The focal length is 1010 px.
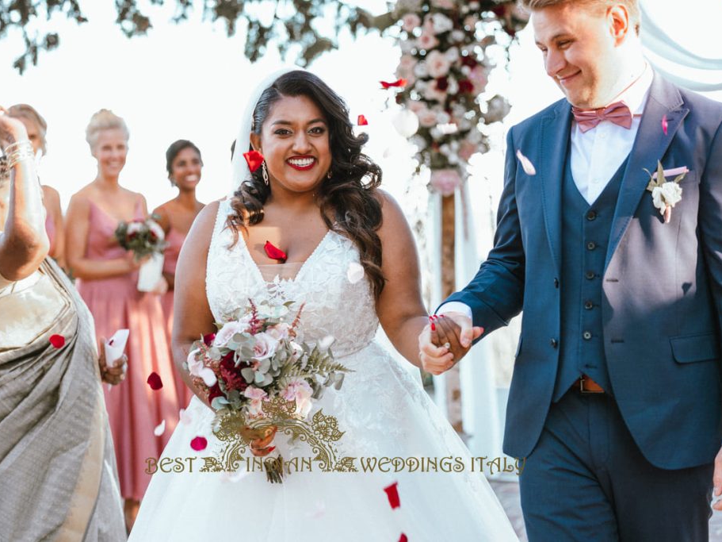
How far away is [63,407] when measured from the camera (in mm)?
4608

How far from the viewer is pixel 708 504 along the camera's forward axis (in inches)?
102

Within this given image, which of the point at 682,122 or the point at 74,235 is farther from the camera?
the point at 74,235

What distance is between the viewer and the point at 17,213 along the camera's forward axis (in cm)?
426

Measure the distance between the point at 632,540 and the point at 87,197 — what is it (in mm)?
5127

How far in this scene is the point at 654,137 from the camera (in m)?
2.62

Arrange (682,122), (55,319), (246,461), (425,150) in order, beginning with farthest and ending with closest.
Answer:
(425,150), (55,319), (246,461), (682,122)

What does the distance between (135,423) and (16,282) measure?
2.26 meters

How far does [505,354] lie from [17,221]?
705 centimetres

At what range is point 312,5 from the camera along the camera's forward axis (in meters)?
6.79

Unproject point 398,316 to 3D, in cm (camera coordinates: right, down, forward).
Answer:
(13, 16, 358)

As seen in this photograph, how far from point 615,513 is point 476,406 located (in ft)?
14.5

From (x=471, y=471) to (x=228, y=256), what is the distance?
1.16m

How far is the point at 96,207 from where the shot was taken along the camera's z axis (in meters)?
6.87

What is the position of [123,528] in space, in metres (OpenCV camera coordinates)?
(-1.13, 1.22, 4.76)

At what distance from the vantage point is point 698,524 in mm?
2573

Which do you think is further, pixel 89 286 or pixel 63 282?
pixel 89 286

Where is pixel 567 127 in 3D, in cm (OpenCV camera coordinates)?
(57, -39, 277)

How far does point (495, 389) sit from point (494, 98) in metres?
2.08

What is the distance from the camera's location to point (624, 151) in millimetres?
2667

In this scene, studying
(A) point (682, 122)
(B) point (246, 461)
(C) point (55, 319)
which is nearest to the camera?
(A) point (682, 122)

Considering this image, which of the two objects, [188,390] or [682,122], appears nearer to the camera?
[682,122]

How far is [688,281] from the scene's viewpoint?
2.57 meters
